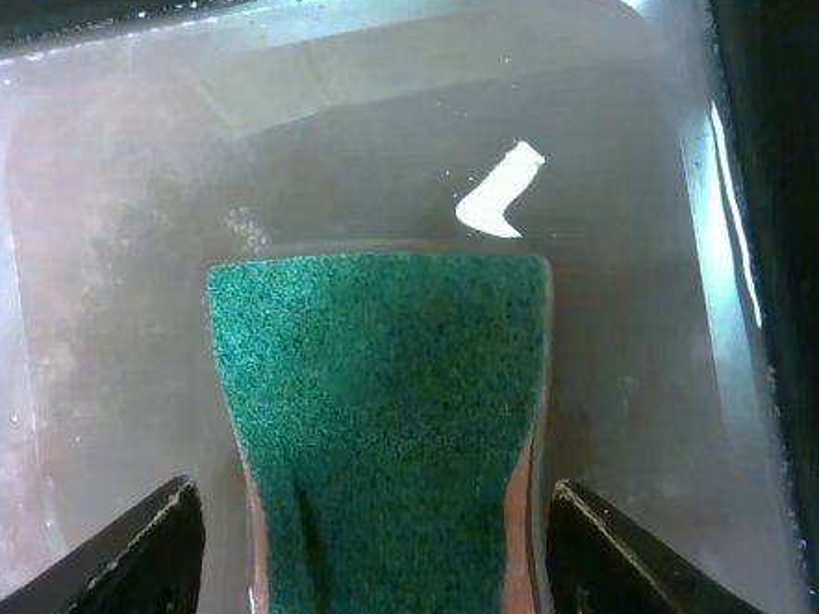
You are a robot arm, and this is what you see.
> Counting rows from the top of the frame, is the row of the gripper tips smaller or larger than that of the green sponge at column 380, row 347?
larger
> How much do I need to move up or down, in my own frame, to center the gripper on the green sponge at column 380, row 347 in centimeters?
up 2.4
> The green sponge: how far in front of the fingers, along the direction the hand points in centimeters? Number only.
1.0
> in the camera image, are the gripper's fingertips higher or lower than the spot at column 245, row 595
higher
